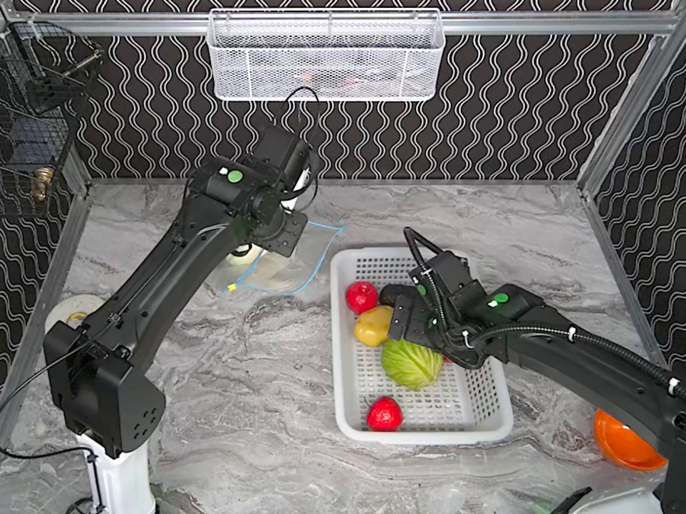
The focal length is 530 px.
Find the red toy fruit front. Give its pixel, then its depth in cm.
(384, 414), 83.1 cm
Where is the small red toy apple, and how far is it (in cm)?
(362, 297), 97.1 cm
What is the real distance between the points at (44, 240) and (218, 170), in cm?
72.9
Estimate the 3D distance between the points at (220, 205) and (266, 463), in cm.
49.7
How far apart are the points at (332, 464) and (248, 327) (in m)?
0.287
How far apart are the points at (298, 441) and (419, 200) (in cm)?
60.2
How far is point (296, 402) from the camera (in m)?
0.905
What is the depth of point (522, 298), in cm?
61.0
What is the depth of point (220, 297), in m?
1.036
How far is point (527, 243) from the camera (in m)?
1.119
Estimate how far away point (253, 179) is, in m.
0.557
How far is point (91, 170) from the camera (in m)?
1.250
